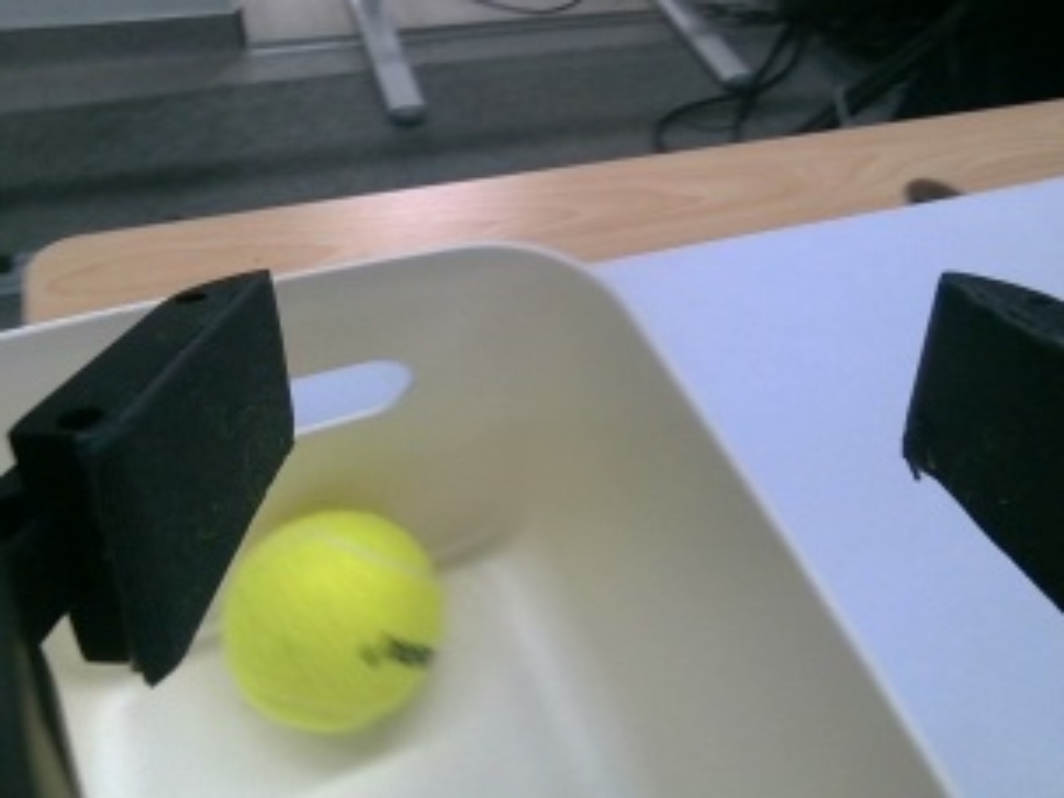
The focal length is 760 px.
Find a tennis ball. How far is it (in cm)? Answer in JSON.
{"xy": [334, 603], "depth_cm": 21.7}
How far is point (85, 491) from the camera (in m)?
0.064
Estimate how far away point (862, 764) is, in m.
0.147
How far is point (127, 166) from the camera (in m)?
1.346
